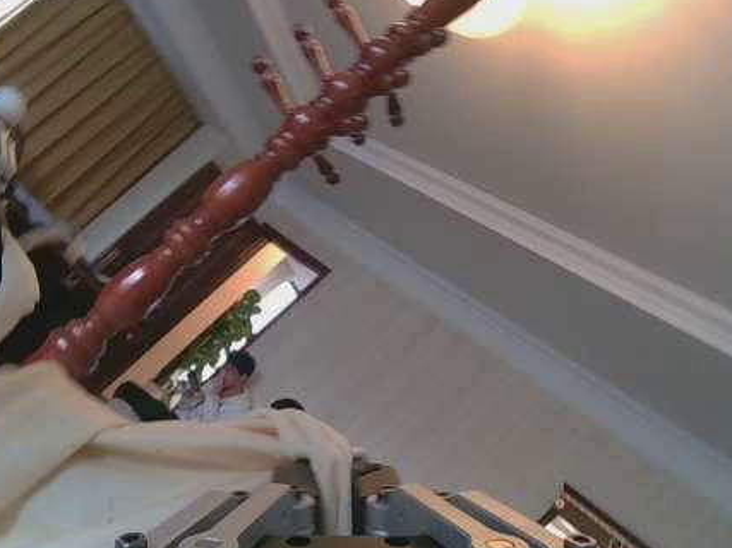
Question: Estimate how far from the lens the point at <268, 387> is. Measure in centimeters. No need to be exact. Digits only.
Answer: 473

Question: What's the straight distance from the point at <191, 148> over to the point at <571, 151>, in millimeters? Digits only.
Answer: 3620

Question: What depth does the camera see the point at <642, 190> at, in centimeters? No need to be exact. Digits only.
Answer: 281

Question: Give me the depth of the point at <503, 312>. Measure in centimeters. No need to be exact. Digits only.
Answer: 434

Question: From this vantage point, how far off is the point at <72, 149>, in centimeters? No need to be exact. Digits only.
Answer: 521

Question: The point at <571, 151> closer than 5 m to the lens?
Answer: yes

